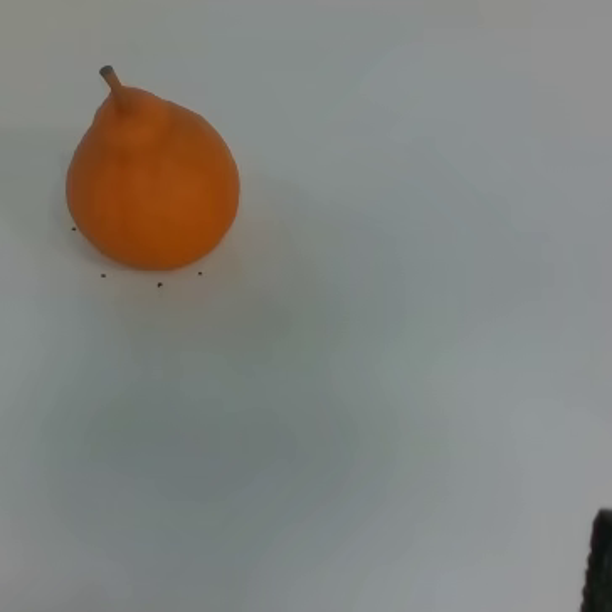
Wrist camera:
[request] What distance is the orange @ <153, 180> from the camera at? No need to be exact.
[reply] ~18 inches
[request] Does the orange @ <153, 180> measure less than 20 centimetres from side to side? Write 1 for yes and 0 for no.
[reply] 1
